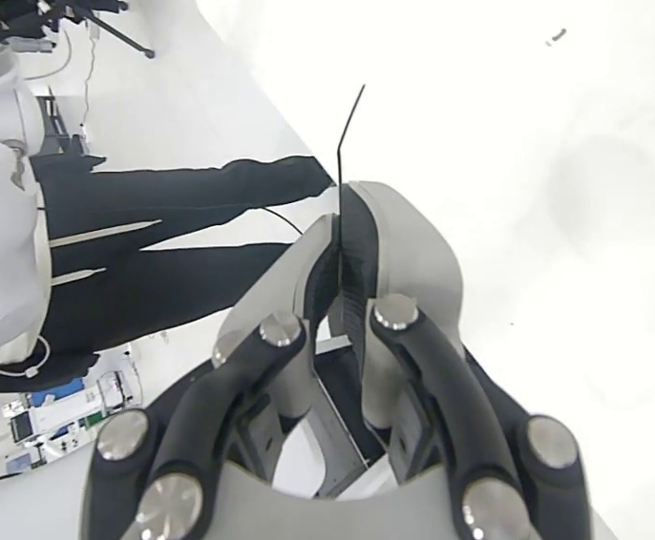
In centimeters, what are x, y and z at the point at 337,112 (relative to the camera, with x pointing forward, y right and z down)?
(37.3, 0.9, -14.8)

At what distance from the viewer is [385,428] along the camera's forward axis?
0.310 ft

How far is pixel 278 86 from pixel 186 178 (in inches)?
25.05

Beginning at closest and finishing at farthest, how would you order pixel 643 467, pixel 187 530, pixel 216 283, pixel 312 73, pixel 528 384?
pixel 187 530
pixel 643 467
pixel 528 384
pixel 312 73
pixel 216 283

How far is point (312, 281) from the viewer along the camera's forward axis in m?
0.101

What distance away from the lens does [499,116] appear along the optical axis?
0.259m

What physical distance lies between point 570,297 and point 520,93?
12.8 cm

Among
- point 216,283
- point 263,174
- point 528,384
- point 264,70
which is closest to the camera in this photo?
point 528,384

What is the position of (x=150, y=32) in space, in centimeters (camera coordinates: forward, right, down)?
(239.1, -106.8, -144.4)

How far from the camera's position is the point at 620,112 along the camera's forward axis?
208mm

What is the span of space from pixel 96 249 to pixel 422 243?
2.880 feet

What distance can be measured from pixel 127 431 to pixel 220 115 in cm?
211.9

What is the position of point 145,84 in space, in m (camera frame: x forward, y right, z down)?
(2.668, -1.200, -1.243)

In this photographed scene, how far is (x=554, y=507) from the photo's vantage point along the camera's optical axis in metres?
0.066

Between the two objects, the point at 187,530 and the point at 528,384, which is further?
the point at 528,384

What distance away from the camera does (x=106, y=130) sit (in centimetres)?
362.1

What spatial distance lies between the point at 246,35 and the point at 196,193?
1.946 ft

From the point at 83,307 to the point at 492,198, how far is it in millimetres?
784

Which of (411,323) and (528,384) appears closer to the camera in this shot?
(411,323)

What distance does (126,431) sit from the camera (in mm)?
75

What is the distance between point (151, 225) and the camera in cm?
91.2

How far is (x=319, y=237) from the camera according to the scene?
4.46 inches

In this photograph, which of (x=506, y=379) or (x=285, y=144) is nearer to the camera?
(x=506, y=379)
